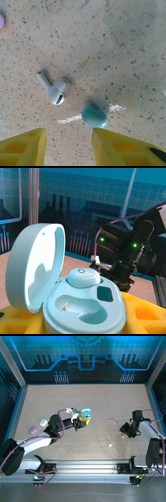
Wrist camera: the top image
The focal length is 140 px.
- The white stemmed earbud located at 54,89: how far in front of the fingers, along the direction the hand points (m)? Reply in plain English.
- It's 0.033 m.
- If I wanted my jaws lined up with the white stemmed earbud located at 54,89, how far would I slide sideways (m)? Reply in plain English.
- 0.012 m to the left, roughly.
